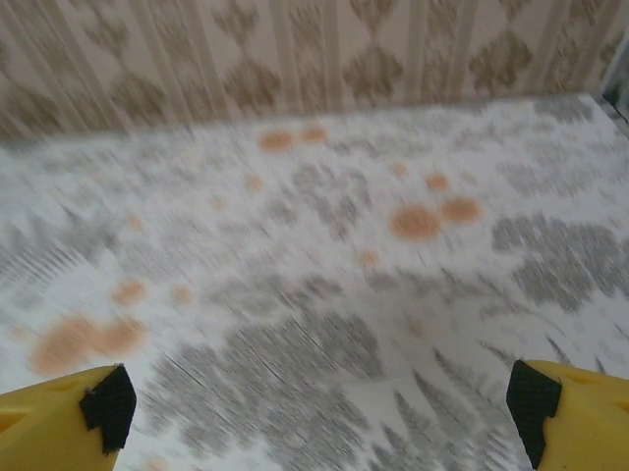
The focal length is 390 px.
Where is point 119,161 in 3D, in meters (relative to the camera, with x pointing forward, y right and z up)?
(0.420, -0.218, 0.081)

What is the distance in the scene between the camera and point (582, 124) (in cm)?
38.2

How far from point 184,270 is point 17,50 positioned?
0.338 metres

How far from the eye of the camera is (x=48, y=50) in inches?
16.42

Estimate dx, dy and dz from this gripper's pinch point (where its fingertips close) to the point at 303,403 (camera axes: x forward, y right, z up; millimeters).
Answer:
(141, -10, -68)

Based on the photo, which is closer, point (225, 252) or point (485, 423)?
point (485, 423)

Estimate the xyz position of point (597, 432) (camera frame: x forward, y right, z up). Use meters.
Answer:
(0.066, 0.049, -0.034)

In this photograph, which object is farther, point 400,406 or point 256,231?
point 256,231

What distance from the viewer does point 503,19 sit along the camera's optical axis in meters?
0.392

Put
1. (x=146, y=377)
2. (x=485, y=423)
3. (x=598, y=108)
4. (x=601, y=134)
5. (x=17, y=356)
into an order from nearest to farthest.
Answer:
1. (x=485, y=423)
2. (x=146, y=377)
3. (x=17, y=356)
4. (x=601, y=134)
5. (x=598, y=108)

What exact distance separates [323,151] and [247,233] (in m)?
0.124

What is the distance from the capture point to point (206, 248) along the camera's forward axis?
1.067ft

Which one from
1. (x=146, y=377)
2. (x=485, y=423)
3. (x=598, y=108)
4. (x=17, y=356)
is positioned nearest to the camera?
(x=485, y=423)

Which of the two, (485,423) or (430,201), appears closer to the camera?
(485,423)

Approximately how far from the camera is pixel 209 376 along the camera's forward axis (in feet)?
0.826

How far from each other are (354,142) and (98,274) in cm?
26.8

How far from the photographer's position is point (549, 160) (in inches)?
13.86

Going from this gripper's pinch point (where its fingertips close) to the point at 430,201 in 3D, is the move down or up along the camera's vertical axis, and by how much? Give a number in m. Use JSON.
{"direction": "up", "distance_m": 0.065}

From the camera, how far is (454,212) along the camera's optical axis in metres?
0.323

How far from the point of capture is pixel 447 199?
13.14 inches

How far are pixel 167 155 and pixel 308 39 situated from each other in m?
0.197

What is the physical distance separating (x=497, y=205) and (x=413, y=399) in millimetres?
182

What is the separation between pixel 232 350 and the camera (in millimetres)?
262

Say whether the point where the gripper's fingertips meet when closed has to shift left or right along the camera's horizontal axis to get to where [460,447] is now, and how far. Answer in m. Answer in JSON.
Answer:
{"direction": "right", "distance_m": 0.078}

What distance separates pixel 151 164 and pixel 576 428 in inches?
16.71

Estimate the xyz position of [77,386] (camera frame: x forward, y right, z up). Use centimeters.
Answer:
(7.7, -4.9, -3.1)

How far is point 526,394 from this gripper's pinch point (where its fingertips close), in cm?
4.7
